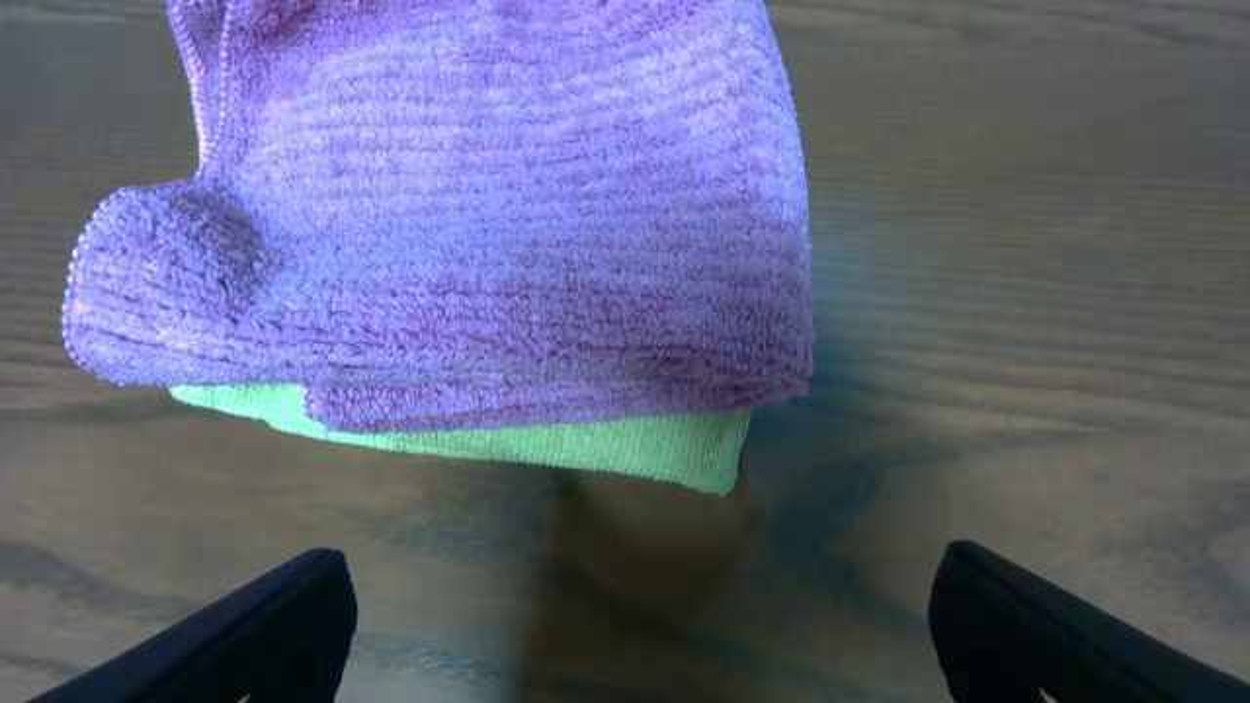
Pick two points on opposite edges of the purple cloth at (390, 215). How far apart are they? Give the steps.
True span: about 15.6 cm
Endpoints: (94, 215), (807, 215)
Span in pixels = 807 - 94 = 713 px
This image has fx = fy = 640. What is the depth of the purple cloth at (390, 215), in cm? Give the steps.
Distance from the camera = focal length * true span / span in pixels = 640 * 15.6 / 713 = 14.0 cm
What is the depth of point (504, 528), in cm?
18.9
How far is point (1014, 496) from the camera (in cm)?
19.0
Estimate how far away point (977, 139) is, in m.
0.25
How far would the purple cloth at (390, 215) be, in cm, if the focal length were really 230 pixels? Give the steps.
Distance from the camera = focal length * true span / span in pixels = 230 * 15.6 / 713 = 5.0 cm
